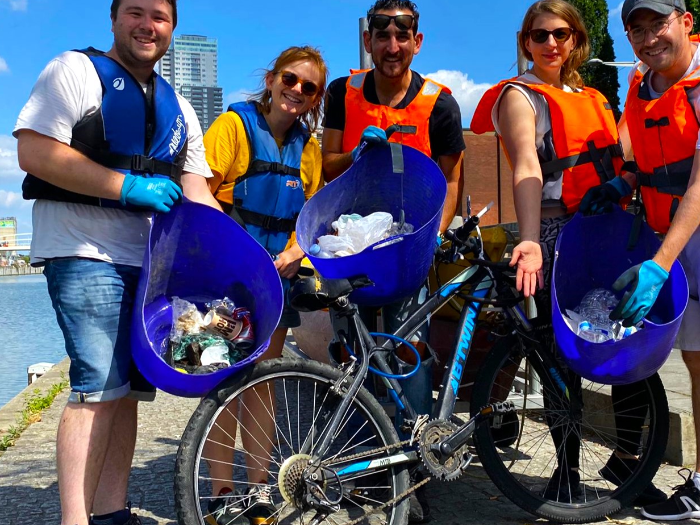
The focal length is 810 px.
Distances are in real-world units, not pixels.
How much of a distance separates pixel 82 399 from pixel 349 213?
1.29 meters

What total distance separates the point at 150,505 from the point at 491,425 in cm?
183

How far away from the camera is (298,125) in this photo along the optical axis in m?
3.82

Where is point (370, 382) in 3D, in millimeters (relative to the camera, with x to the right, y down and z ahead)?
(82, 479, 3227)

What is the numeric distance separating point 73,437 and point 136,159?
3.42 feet

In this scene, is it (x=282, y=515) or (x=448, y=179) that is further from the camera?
(x=448, y=179)

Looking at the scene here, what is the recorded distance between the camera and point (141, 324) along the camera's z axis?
2.75m

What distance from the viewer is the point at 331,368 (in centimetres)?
295

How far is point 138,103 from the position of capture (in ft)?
10.1

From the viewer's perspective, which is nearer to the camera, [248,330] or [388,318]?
[248,330]

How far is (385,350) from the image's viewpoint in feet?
10.6

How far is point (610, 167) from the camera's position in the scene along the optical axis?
361 centimetres

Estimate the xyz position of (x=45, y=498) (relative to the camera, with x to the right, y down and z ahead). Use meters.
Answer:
(-1.60, 1.24, 4.32)

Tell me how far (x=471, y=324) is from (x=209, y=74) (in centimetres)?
1442

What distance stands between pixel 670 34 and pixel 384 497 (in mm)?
2209

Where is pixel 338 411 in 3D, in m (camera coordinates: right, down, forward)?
(-0.04, 0.53, 2.90)

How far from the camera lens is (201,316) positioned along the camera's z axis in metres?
3.00

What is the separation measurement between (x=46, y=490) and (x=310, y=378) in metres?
2.33

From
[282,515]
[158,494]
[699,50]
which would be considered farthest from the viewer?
[158,494]

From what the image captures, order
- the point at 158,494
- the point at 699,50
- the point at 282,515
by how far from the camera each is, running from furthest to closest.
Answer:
the point at 158,494 > the point at 699,50 > the point at 282,515

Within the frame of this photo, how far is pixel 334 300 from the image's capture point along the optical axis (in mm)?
3016

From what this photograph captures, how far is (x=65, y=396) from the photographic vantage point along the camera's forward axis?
27.8ft
